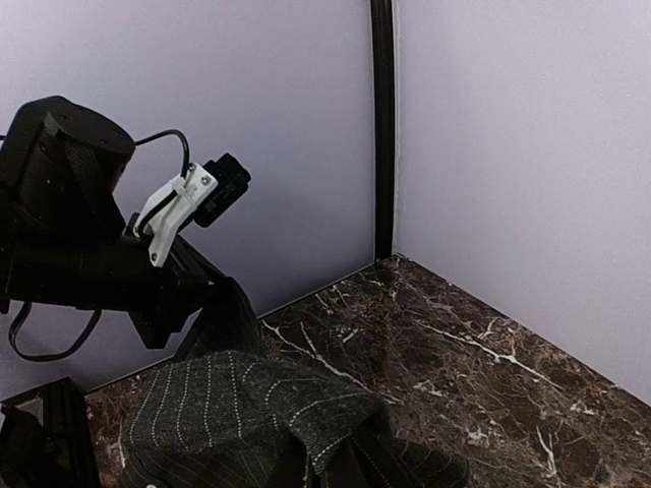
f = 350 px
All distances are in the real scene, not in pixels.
How much is the distance from point <269, 351> to point <520, 205>? Tell me briefly. -> Around 18.6 inches, point to point.
depth from camera for point <447, 302>
Tell me briefly. -> I'd say 24.4 inches.
does point <442, 312> exceed 20 inches in distance from the camera
Yes or no? -> yes
